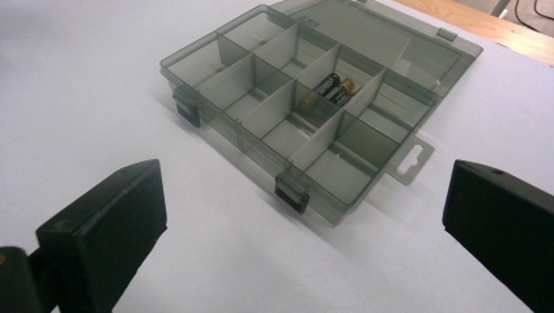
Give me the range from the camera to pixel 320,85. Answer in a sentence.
Relative to the camera, pixel 320,85 sits at a depth of 0.265 meters.
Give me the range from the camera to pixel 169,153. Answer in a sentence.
Relative to the camera, pixel 169,153 sits at a depth of 0.239 meters.
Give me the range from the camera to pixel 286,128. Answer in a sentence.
Relative to the camera, pixel 286,128 sits at a depth of 0.253 meters.
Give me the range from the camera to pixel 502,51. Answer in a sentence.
Relative to the camera, pixel 502,51 sits at a depth of 0.320 meters.
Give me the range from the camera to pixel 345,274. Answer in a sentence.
Relative to the camera, pixel 345,274 sits at a depth of 0.188 meters.
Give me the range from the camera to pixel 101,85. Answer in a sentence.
Relative to the camera, pixel 101,85 sits at a depth of 0.281 meters.
